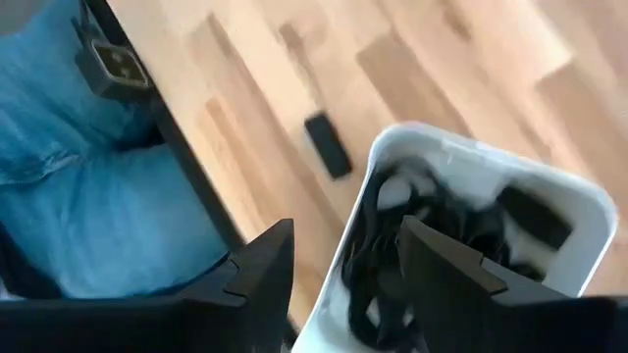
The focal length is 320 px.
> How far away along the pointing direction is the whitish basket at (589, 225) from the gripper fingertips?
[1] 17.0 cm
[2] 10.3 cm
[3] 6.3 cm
3
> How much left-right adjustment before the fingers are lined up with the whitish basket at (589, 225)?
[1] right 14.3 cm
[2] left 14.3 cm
1
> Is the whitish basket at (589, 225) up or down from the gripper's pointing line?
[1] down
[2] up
1
